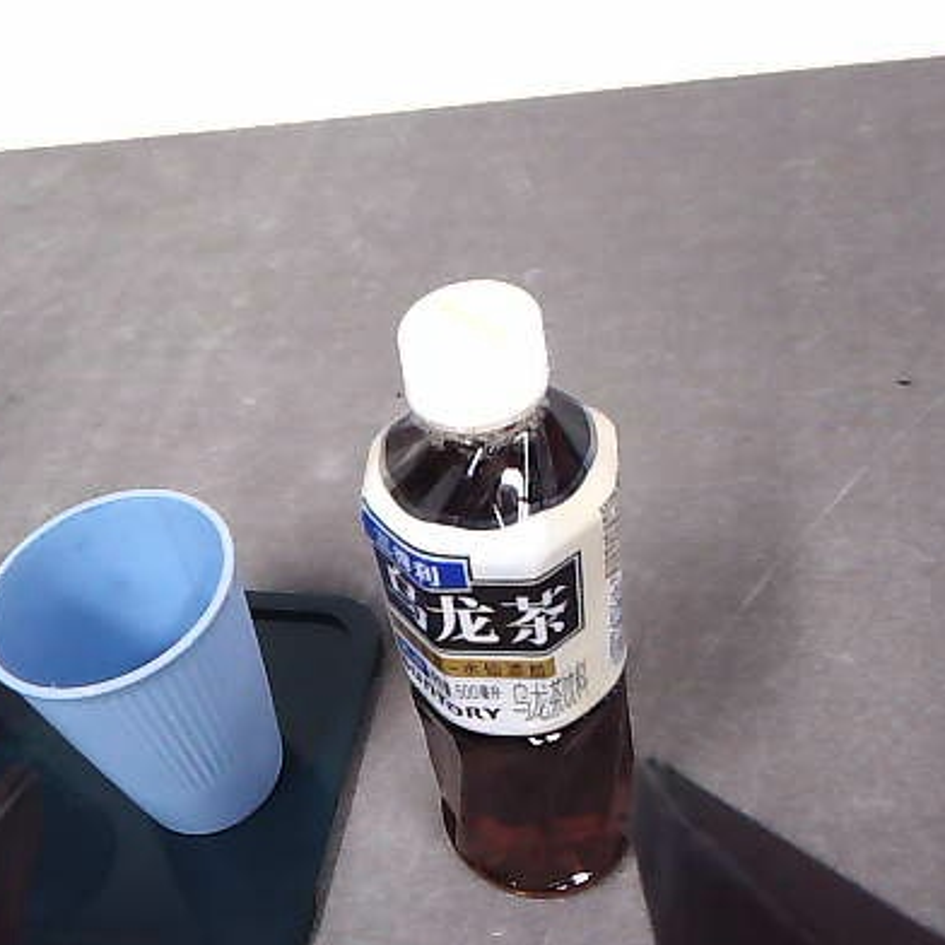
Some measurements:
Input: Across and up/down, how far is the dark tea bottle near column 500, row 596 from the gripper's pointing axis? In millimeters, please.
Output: To center the dark tea bottle near column 500, row 596 on the tool axis, the gripper moves 37 millimeters to the right and 27 millimeters down.
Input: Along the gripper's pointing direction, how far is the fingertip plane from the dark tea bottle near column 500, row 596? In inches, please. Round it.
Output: Along where the gripper points, the separation between its tips and the dark tea bottle near column 500, row 596 is 5 inches.
